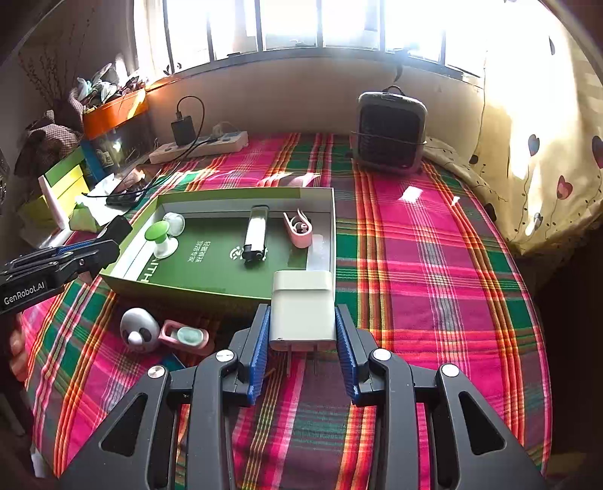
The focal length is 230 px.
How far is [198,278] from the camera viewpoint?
0.716 ft

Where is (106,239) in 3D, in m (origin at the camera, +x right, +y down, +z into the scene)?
(-0.160, -0.011, 0.143)

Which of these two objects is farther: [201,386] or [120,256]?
[120,256]

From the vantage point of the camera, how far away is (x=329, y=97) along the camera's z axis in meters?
0.443

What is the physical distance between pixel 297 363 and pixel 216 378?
10.6 centimetres

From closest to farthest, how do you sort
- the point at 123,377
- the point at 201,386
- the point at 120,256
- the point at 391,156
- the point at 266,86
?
the point at 201,386 → the point at 123,377 → the point at 120,256 → the point at 391,156 → the point at 266,86

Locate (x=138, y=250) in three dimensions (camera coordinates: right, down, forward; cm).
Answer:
(-20.7, -0.4, 24.5)

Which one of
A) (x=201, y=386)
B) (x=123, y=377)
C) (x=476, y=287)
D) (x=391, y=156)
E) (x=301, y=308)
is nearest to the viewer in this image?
(x=201, y=386)

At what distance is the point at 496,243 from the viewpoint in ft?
0.767

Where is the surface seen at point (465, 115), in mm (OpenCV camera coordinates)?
(387, -322, 367)

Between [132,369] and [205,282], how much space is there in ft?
0.380

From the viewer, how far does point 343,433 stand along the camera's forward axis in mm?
121

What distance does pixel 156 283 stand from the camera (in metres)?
0.214

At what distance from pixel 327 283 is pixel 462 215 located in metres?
0.281

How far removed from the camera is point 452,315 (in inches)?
6.87

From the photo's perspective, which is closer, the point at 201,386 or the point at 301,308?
the point at 201,386

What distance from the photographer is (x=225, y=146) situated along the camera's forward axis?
1.445 ft

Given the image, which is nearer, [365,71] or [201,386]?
[201,386]

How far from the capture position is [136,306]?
0.196 m

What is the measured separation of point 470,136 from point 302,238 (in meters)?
0.490

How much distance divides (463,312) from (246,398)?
20.5 centimetres

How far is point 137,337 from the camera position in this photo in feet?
0.497

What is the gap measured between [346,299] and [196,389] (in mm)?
156
